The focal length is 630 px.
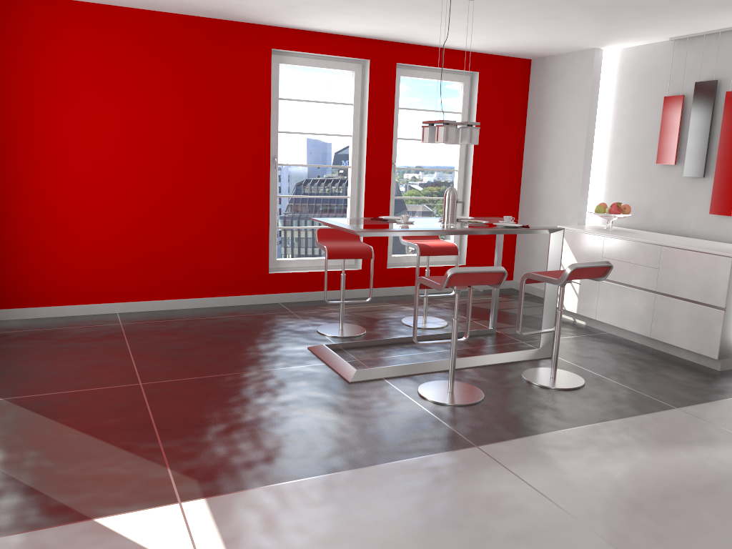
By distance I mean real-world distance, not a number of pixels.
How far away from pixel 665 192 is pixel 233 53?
4.13 m

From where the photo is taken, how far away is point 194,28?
551 centimetres

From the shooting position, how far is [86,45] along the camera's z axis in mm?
5186

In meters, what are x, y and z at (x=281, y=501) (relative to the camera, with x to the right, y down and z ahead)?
(-0.36, 0.97, 2.70)

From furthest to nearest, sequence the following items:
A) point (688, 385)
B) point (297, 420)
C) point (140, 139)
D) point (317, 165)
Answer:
point (317, 165) > point (140, 139) > point (688, 385) > point (297, 420)

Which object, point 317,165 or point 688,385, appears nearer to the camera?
point 688,385

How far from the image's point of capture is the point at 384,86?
6.37 m

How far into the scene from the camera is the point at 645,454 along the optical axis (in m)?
3.29

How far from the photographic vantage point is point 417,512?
8.73ft

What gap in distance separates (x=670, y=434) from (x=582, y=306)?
95.3 inches

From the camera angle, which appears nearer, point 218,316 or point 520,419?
point 520,419

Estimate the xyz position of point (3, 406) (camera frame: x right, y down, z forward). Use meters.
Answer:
(-2.03, 0.74, 3.56)

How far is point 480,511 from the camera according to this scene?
8.81ft

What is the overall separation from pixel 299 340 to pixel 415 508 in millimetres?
2516

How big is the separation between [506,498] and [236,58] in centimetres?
450

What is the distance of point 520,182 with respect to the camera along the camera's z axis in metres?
7.30

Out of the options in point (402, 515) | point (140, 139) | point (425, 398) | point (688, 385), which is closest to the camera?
point (402, 515)

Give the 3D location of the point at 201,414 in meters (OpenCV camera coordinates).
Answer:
(-0.92, 0.78, 3.56)

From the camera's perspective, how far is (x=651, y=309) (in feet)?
17.0

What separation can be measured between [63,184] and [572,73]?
16.3 ft

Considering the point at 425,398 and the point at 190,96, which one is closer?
the point at 425,398

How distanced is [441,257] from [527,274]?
2908 millimetres

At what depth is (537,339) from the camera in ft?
17.6
